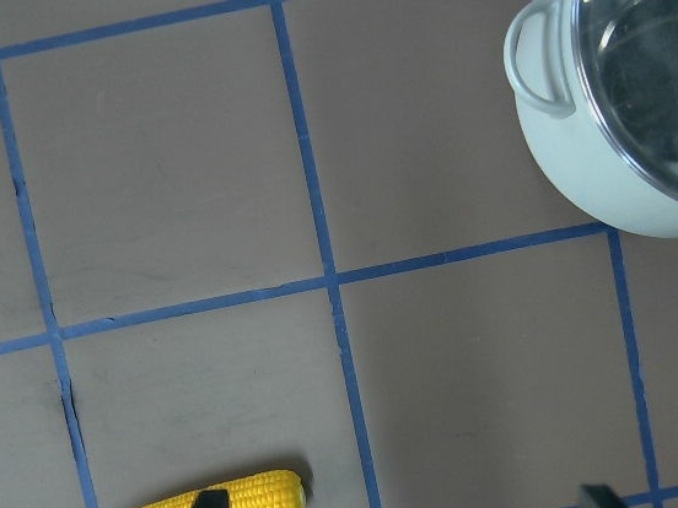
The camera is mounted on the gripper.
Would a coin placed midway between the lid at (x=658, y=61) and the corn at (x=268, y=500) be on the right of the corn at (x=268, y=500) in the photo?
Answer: Yes.
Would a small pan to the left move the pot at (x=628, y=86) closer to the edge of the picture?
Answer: Yes.
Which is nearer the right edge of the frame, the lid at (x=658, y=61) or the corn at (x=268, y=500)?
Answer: The lid.
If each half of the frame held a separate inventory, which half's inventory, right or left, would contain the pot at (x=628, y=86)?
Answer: Right.
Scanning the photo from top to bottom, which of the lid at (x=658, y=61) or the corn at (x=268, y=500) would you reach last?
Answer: The corn.
